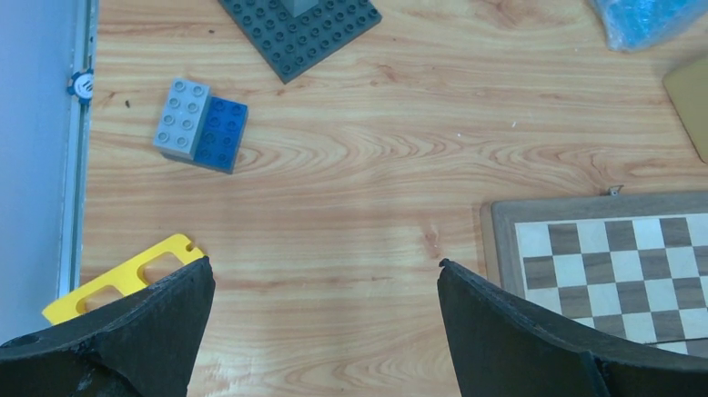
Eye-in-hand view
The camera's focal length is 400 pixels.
the blue block seen at (216,153) horizontal side vs hand: Left.
the grey-blue block seen at (187,104) left-right relation to gripper: Left.
jaw tip to the board seen at (599,256) distance: 35 cm.
